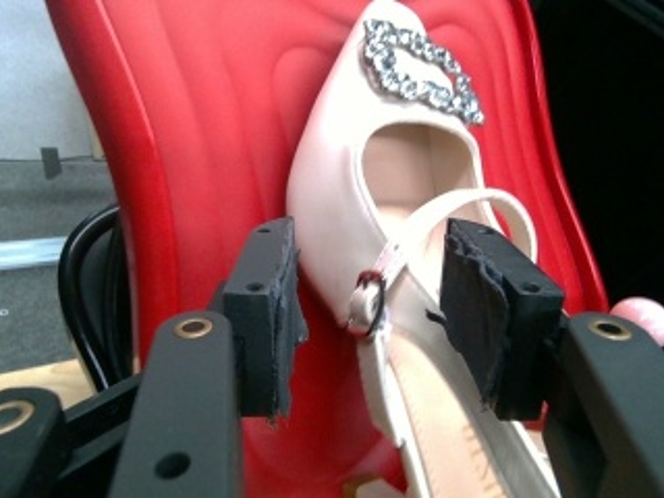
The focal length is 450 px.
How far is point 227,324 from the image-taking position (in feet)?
0.237

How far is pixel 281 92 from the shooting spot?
0.607 feet

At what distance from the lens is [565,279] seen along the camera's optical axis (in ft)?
0.955

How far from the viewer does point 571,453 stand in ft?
0.224

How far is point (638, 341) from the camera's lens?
68 mm

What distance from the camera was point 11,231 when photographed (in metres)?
1.226

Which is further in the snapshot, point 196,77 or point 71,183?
point 71,183

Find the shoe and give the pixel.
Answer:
[384,156]

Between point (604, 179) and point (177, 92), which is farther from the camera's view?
point (604, 179)

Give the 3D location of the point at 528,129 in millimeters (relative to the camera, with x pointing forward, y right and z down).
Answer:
(292, 127, -78)

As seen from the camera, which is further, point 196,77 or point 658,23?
point 658,23

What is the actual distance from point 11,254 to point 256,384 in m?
1.391

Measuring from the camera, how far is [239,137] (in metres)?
0.171

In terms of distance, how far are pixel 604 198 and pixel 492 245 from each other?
1.247 metres

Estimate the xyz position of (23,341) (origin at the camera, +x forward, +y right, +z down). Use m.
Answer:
(1.066, -0.746, 0.223)

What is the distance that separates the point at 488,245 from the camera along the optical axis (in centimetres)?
9.4

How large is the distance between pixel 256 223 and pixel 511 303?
0.115 m

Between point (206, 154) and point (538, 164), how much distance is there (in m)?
0.223
